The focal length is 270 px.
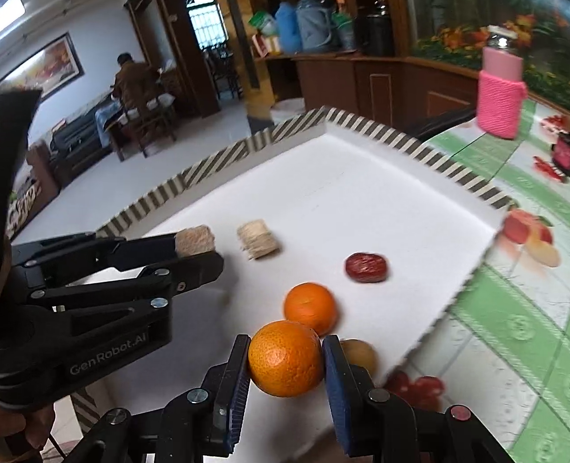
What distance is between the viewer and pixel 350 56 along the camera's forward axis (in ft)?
3.811

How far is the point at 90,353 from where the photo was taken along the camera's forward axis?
6.5 centimetres

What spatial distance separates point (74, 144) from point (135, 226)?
179.22 inches

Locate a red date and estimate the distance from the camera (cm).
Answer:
(366,267), 16.7 cm

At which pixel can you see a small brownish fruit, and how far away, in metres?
(360, 354), 0.123 metres

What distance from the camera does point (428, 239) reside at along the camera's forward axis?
0.628ft

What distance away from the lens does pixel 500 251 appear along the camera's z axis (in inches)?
6.94

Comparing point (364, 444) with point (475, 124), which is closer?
point (364, 444)

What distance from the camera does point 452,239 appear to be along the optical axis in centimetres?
18.8

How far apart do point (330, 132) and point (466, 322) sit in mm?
252

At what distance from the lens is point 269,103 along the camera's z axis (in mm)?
1974

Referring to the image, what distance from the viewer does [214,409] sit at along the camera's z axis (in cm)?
6.7

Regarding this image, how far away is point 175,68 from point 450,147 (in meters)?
3.786

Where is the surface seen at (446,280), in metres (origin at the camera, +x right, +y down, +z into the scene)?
(0.112, 0.030, 0.164)

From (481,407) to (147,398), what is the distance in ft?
0.670

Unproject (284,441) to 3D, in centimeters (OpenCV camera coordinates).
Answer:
(0.0, 10.6, 10.9)

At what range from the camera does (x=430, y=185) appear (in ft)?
0.754

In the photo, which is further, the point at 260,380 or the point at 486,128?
the point at 486,128

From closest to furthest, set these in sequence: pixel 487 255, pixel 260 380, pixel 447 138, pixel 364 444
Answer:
pixel 364 444 → pixel 260 380 → pixel 487 255 → pixel 447 138
